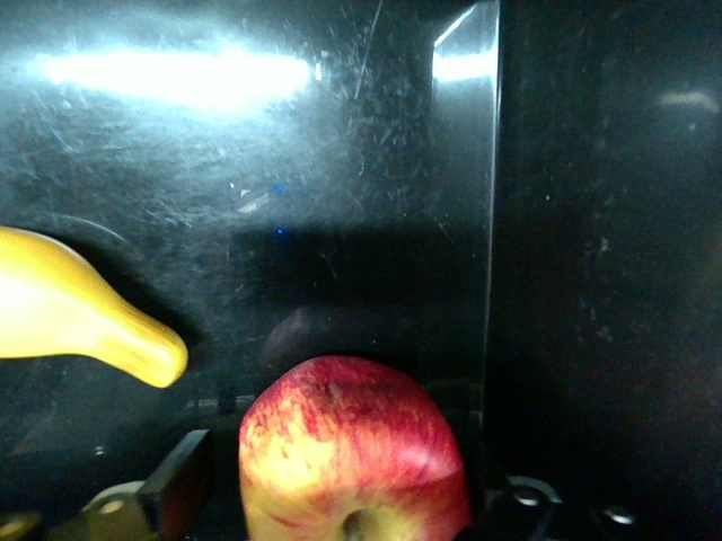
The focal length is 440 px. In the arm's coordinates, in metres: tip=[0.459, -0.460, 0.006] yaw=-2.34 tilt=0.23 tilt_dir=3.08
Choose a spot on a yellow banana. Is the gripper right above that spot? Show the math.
Yellow banana: at (59, 307)
Spot straight below the gripper: (337, 440)
Gap right in the picture ≈ -0.081 m
Gap up in the picture ≈ 0.062 m
Picture right, in the arm's axes = (cos(yaw), sin(yaw)) = (cos(-2.34), sin(-2.34)) = (-0.696, -0.718)
Picture up, in the arm's axes = (-sin(yaw), cos(yaw)) = (0.718, -0.696)
Move = gap right × picture right + gap up × picture up = -0.081 × (-0.696, -0.718) + 0.062 × (0.718, -0.696) = (0.101, 0.015) m
New position = tip + move = (0.459, -0.460) + (0.101, 0.015) = (0.560, -0.445) m
Length of the move = √(0.101² + 0.015²) = 0.102 m
Lined up (within 0.02 m)? 0.102 ≥ 0.02, so no
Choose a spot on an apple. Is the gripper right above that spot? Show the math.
Apple: at (350, 455)
Spot straight below the gripper: (337, 440)
Gap right in the picture ≈ 0.000 m
Gap up in the picture ≈ 0.025 m (measured in the arm's xy plane; from this camera angle, the point appears below the landing spot)
Picture right, in the arm's axes = (cos(yaw), sin(yaw)) = (cos(-2.34), sin(-2.34)) = (-0.696, -0.718)
Picture up, in the arm's axes = (-sin(yaw), cos(yaw)) = (0.718, -0.696)
Move = gap right × picture right + gap up × picture up = 0.000 × (-0.696, -0.718) + 0.025 × (0.718, -0.696) = (0.018, -0.017) m
New position = tip + move = (0.459, -0.460) + (0.018, -0.017) = (0.477, -0.477) m
Length of the move = √(0.018² + (-0.017)²) = 0.025 m
Lined up (within 0.02 m)? 0.025 ≥ 0.02, so no
